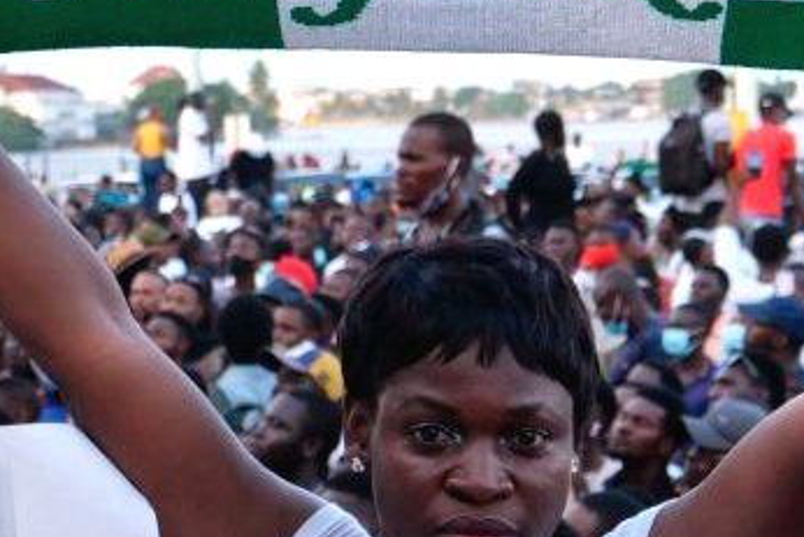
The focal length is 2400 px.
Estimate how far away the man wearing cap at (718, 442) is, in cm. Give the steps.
Opposite edges: (676, 493), (764, 405)
True size ≈ 36.0 cm
Size in pixels = √((764 − 676)² + (493 − 405)²) = 124 px
Distance = focal length × true size / size in pixels = 2400 × 36.0 / 124 = 696.8 cm
